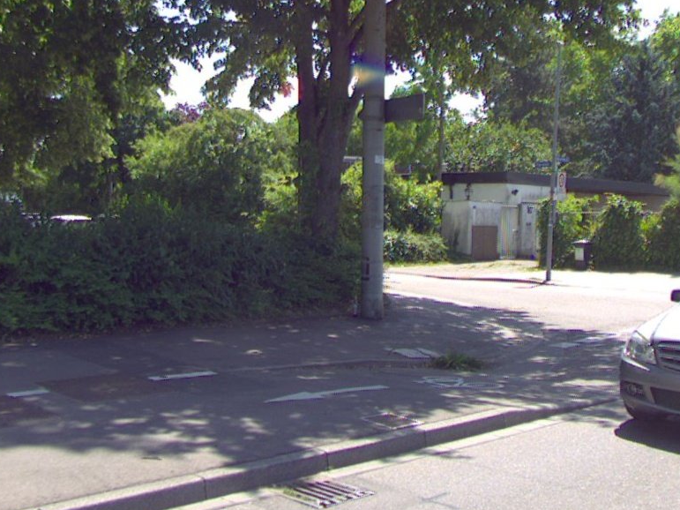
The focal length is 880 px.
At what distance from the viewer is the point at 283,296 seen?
12375 mm

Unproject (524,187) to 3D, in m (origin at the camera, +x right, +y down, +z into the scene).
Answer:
(7.54, -2.73, 37.48)

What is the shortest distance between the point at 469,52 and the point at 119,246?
10869mm

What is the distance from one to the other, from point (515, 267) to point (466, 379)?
69.7 ft

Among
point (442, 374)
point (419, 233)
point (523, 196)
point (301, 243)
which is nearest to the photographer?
point (442, 374)

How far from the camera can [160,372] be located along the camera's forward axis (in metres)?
7.84

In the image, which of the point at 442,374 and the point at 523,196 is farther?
the point at 523,196

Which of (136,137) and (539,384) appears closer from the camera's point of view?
(539,384)

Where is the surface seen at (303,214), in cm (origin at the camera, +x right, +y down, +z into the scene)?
(-65, -66, 1507)

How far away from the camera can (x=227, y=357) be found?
29.2ft

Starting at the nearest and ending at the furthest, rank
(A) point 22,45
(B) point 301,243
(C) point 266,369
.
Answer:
(C) point 266,369 < (B) point 301,243 < (A) point 22,45

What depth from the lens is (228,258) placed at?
11.3 m

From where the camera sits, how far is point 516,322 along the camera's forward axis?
14651 mm

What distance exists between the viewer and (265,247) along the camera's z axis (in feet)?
39.6

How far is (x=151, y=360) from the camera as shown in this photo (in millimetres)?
8455

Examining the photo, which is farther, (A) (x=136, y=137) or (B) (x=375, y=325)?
(A) (x=136, y=137)

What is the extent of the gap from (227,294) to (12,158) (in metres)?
16.5

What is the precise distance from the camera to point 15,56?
15.5 meters

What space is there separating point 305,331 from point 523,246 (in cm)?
2560

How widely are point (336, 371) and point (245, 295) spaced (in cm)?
347

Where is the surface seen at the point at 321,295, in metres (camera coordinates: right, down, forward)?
(-0.30, 0.57, 12.95)

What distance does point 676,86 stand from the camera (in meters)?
76.0

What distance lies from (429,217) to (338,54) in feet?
65.3
